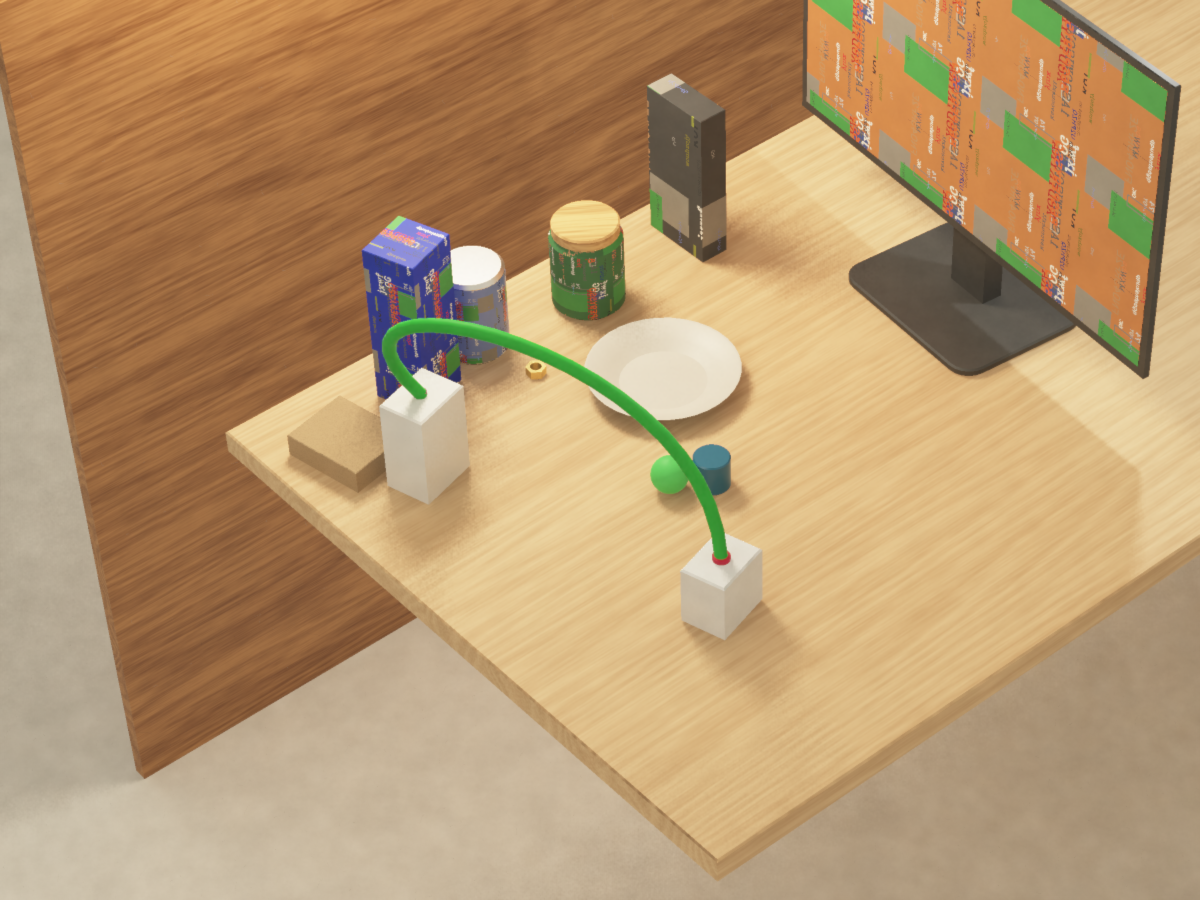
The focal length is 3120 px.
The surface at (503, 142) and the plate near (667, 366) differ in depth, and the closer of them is the plate near (667, 366).
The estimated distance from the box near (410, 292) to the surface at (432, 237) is 0.06m.
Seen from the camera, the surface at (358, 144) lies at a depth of 3.67m.
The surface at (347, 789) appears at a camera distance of 3.98m.
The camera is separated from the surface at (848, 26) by 3.36m.
